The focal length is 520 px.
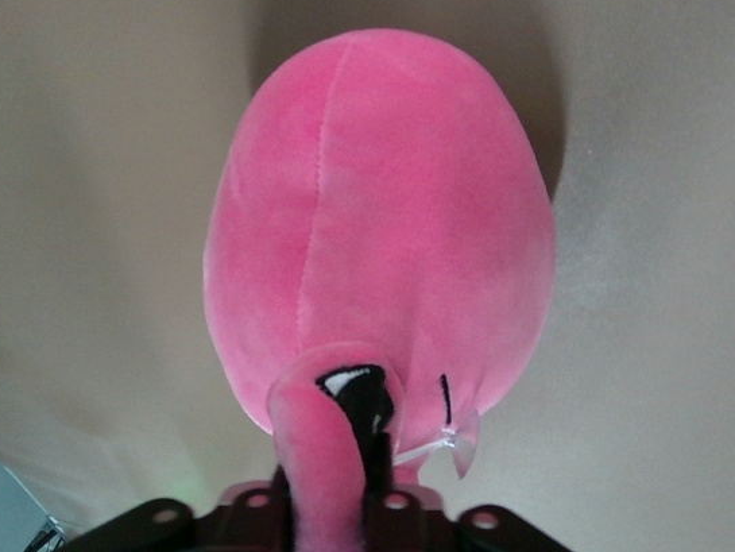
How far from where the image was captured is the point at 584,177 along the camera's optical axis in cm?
22.6

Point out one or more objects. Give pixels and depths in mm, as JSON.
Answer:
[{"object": "toy", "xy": [382, 228], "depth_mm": 151}]

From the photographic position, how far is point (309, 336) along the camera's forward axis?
146 mm

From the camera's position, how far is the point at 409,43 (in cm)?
16.7

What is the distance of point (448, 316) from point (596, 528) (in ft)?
1.100

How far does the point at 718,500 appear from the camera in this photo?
32.5 cm

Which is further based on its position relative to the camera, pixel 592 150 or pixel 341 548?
pixel 592 150

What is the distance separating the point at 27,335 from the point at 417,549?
1.835 ft

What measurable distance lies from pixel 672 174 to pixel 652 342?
0.096m

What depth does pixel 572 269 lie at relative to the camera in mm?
257

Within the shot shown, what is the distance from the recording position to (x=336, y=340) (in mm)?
144

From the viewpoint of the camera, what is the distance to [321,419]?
0.128 metres

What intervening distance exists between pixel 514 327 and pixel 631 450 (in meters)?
0.211

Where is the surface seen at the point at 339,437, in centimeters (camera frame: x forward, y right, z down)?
(12.7, -0.7, 3.9)

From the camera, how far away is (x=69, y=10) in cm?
26.5

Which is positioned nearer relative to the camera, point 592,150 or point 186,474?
point 592,150

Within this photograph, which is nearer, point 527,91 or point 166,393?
point 527,91

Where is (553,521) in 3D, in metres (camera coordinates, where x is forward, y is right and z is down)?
(0.408, 0.148, 0.196)
